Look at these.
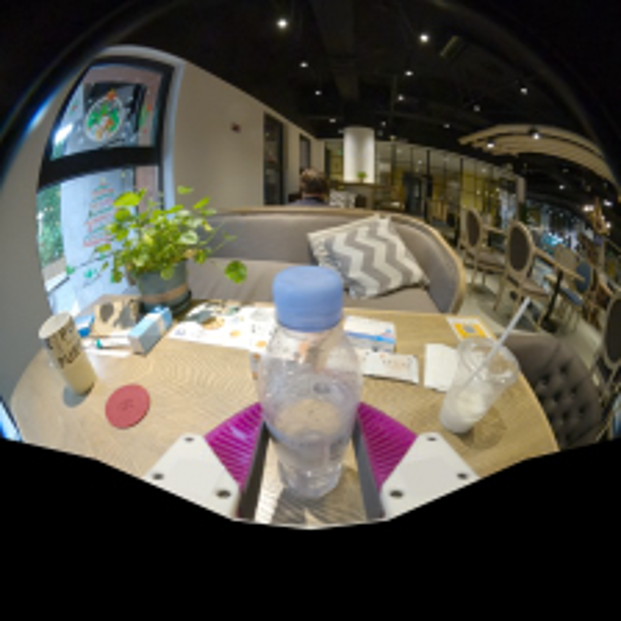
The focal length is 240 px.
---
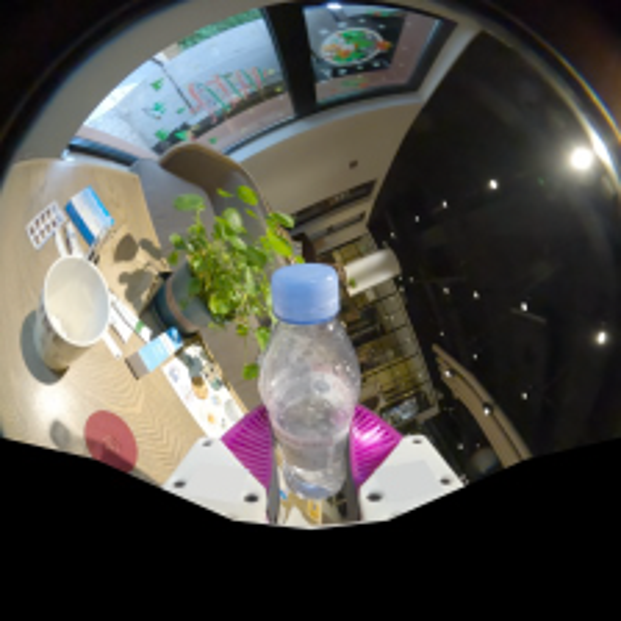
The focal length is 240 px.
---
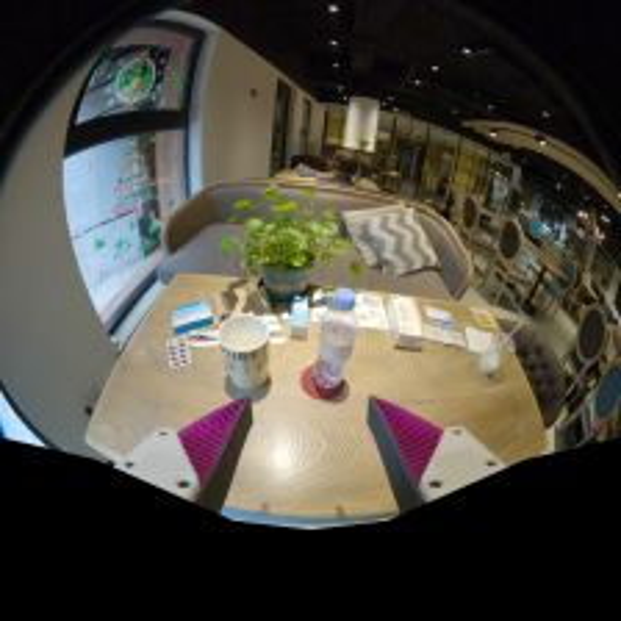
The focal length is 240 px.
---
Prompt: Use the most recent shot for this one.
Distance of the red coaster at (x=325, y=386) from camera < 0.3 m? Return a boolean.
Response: false

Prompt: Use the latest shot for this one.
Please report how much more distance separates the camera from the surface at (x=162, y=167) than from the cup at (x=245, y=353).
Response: I'd say 0.78 m.

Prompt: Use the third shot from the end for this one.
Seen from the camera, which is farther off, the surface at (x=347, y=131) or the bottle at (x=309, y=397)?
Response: The surface at (x=347, y=131) is more distant.

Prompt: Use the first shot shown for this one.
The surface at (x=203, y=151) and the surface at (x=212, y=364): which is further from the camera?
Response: The surface at (x=203, y=151), I'd say.

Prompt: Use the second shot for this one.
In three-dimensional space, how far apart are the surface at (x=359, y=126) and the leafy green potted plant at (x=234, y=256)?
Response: They're about 1.87 m apart.

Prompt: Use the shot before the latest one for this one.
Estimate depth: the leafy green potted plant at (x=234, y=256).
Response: Looks like 0.38 m.

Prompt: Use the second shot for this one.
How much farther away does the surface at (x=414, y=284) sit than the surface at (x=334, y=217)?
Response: The surface at (x=414, y=284) is 0.95 m farther back.

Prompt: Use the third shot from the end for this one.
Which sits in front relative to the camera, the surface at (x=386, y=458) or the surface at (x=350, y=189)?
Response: That would be the surface at (x=386, y=458).

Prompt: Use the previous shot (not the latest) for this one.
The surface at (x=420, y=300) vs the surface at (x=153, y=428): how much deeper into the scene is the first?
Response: Approximately 5.39 m.

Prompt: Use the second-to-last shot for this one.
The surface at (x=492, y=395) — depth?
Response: The depth is 3.31 m.

